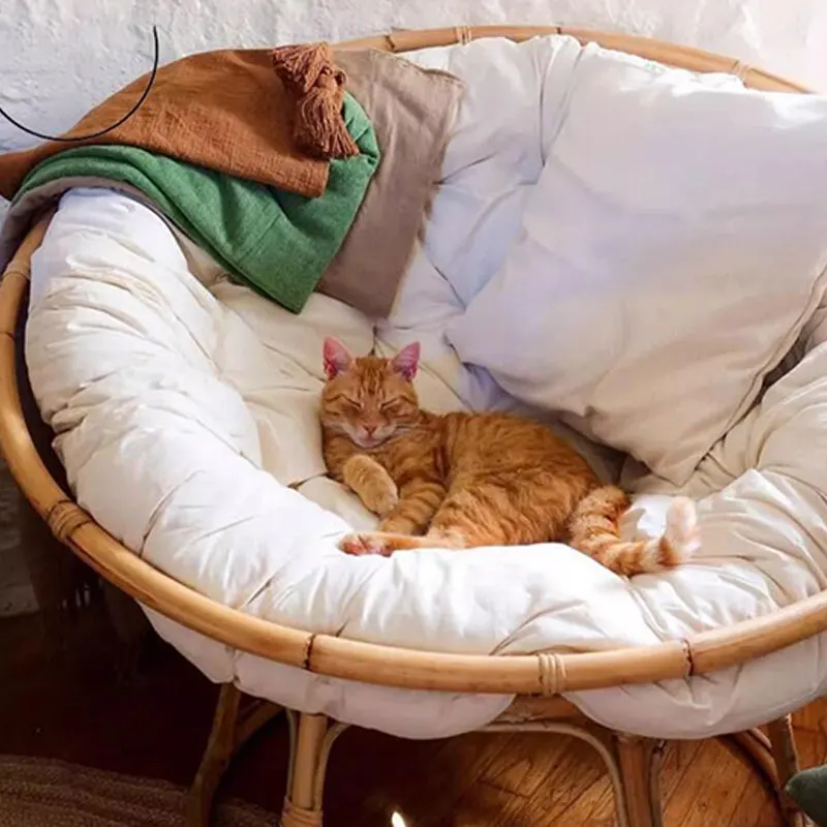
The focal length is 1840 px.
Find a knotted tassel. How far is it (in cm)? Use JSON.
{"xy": [315, 99], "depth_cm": 244.3}
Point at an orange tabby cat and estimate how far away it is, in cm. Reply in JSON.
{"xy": [469, 476], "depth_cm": 234.9}
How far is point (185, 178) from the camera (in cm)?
241.9
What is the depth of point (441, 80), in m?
2.566
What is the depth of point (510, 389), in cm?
251.1
